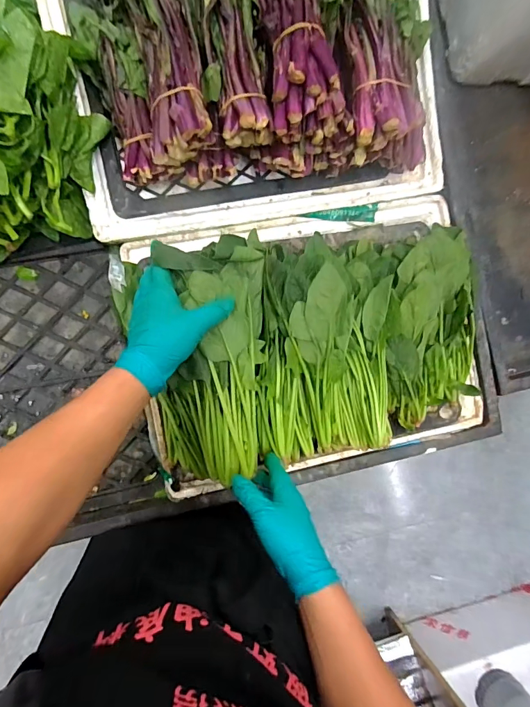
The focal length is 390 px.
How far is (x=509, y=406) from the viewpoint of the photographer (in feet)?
4.399

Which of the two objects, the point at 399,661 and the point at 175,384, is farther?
the point at 399,661

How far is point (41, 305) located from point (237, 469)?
0.374 m

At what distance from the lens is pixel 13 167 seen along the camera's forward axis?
0.428 m

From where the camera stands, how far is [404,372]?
0.548 m

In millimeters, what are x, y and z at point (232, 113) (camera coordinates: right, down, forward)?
(-37, -273, 444)

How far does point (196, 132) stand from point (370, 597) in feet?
4.539

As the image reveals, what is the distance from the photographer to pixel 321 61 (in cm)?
41.5

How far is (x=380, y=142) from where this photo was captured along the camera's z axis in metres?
0.496

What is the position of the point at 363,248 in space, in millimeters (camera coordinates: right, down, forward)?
(141, -150, 561)

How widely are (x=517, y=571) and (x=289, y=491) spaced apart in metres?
1.323

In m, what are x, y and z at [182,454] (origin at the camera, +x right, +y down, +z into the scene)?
(-0.111, 0.136, 0.530)

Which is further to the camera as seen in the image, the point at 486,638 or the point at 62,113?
the point at 486,638

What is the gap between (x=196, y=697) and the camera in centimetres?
23.4

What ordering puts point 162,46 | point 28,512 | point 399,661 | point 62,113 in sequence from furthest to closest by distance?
point 399,661 > point 62,113 > point 162,46 > point 28,512

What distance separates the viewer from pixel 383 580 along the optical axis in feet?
4.153

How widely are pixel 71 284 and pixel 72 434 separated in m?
0.329

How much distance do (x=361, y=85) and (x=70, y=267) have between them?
0.458 meters

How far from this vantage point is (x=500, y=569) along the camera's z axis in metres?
1.316

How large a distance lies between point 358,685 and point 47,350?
0.543 meters

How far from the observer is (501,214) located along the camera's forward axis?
69.9 centimetres

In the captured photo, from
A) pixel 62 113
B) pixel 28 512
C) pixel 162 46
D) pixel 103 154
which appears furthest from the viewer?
pixel 103 154

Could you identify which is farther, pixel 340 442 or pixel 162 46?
pixel 340 442
